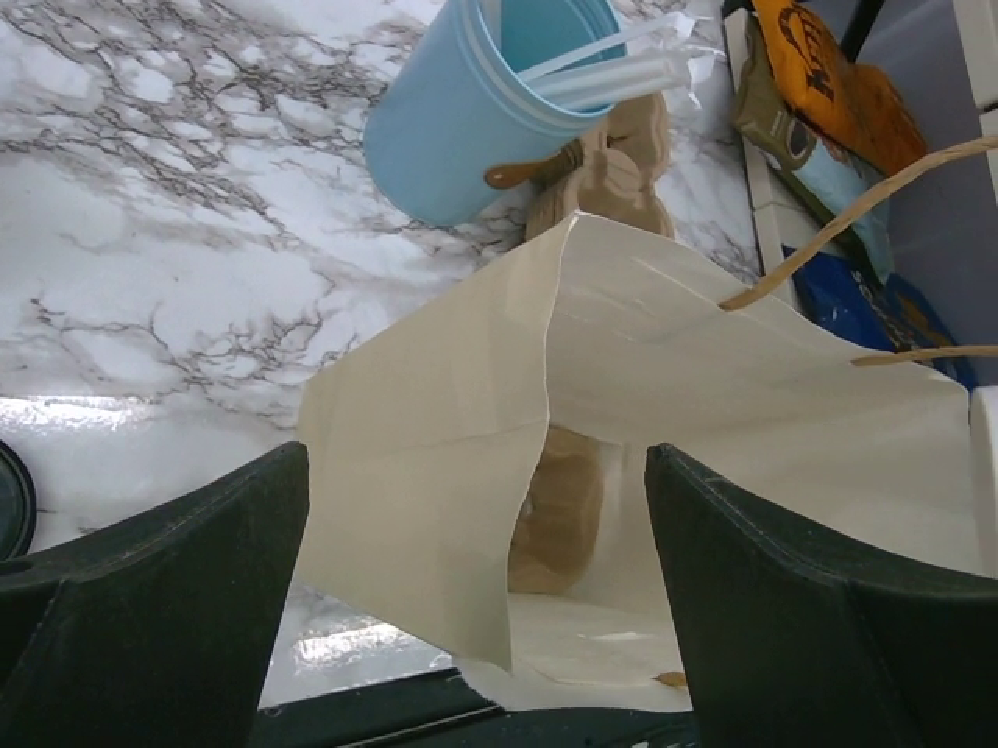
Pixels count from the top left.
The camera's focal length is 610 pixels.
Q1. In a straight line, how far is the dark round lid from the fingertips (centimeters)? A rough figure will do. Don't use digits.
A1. Twenty-six centimetres

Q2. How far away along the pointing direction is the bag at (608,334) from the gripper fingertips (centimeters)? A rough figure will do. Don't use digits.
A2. Eight centimetres

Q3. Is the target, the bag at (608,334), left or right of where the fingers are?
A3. Right

